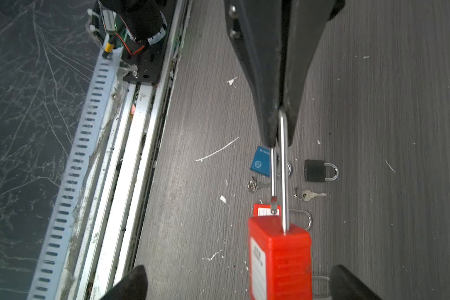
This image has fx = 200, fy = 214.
### If a hook dragged the black padlock horizontally until it lined up with the picture's centre, would it move left or right?
left

### Suppose a robot must pull the black padlock, not push it, so it ends up further off-centre in the image. Which side of the black padlock should the gripper hold, right or left?
right

### Hand placement for shoving the key @ (308, 195) toward the gripper: right or left side of it, from the camera's view?
right

### Someone directly in front of the camera, looking back at it, wants to face the key @ (308, 195). Should they turn right or left?
left

